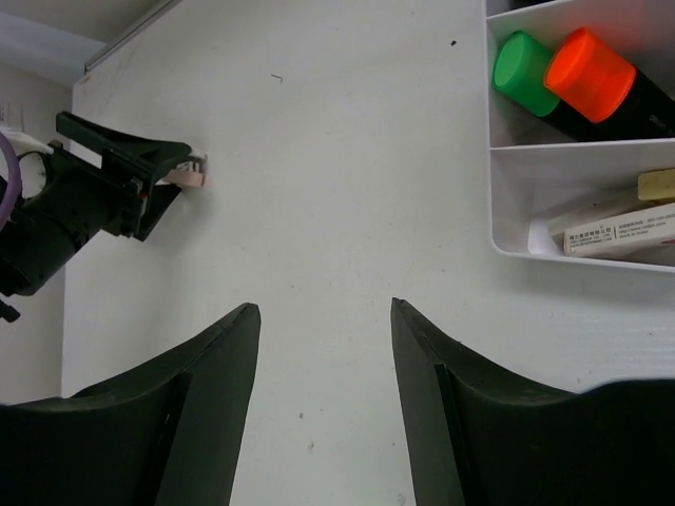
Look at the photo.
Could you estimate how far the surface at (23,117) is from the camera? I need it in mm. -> 733 mm.
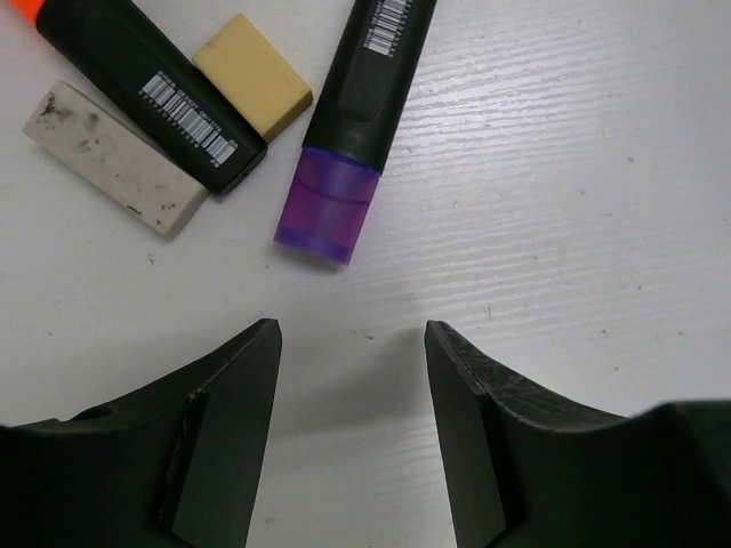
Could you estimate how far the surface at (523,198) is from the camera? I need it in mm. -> 159 mm.
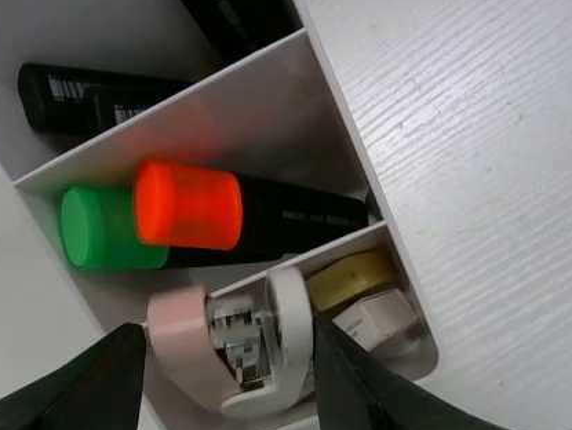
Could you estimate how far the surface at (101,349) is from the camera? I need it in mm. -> 116 mm.
